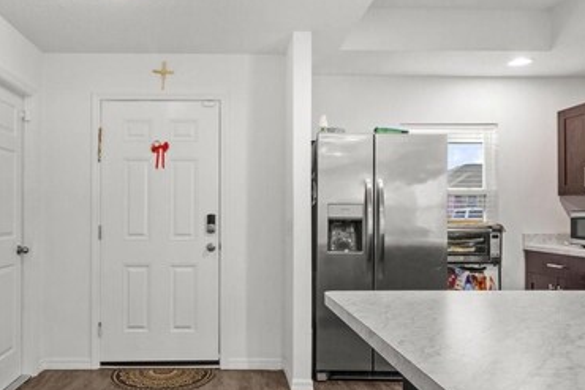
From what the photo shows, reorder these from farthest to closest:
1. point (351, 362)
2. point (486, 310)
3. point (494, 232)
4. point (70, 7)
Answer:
point (494, 232), point (351, 362), point (70, 7), point (486, 310)

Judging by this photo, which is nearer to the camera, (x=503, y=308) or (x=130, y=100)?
(x=503, y=308)

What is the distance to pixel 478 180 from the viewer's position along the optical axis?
475cm

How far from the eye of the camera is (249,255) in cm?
386

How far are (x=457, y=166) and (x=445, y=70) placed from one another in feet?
2.76

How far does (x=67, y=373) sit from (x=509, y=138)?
163 inches

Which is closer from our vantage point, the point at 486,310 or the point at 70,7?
the point at 486,310

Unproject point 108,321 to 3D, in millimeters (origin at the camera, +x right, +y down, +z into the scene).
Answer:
(-1392, 955, 3682)

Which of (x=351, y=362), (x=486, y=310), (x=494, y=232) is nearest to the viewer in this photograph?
(x=486, y=310)

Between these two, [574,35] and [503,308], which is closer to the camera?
[503,308]

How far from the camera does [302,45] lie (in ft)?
11.4

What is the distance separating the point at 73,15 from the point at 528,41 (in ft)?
10.6

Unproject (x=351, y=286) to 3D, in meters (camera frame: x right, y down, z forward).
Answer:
(0.40, 0.64, 3.64)

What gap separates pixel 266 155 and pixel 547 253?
240cm

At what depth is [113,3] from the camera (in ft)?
9.51

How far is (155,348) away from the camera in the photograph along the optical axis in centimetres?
373

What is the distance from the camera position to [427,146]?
378 centimetres

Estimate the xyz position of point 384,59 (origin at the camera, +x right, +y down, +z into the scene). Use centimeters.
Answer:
(69, -104, 412)

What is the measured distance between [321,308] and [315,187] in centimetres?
86

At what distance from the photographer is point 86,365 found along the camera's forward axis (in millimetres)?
3616

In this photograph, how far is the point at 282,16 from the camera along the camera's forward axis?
126 inches

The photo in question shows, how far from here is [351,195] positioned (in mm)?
3669

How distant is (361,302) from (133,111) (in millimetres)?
2839
